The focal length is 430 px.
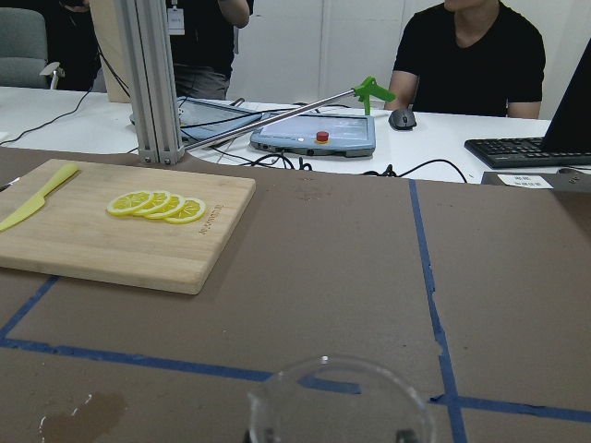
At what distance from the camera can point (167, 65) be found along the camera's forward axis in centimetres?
60.9

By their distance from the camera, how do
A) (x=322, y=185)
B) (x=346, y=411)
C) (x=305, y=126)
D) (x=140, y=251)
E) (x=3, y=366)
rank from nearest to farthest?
(x=346, y=411) → (x=3, y=366) → (x=140, y=251) → (x=322, y=185) → (x=305, y=126)

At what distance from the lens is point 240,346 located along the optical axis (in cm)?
38.1

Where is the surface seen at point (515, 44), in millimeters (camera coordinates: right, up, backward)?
(651, 521, -1265)

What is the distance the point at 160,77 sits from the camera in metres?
0.612

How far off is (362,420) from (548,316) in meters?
0.235

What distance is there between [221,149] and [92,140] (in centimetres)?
32.7

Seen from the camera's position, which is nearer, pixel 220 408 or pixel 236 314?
pixel 220 408

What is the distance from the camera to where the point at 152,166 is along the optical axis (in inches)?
26.31

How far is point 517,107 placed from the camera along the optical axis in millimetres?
1332

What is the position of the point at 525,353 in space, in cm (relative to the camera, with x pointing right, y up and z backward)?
(20.5, -12.0, -38.1)

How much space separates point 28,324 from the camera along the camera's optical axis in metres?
0.396

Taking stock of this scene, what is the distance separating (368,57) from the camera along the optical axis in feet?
7.762

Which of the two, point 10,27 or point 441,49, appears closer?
point 441,49

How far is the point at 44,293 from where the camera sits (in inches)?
17.01

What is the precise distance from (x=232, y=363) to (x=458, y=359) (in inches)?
7.77

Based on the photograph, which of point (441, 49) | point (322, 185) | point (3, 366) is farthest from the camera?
point (441, 49)

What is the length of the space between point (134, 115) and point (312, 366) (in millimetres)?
480

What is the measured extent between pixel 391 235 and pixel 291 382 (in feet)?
0.841

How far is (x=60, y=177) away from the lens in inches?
23.63

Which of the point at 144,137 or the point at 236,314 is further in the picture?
the point at 144,137

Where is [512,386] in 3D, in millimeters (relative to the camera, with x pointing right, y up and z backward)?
(179, -137, -352)

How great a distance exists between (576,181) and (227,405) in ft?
2.397
